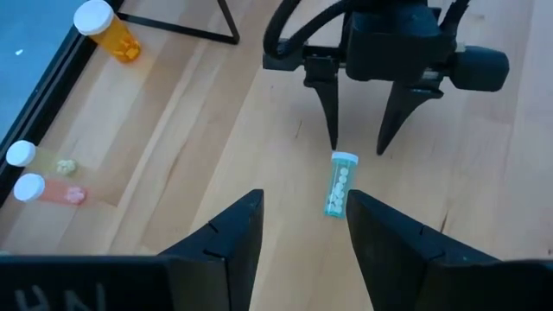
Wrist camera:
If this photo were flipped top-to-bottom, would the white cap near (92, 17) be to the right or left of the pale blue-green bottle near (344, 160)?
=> left
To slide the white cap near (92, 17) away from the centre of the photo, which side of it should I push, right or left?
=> right
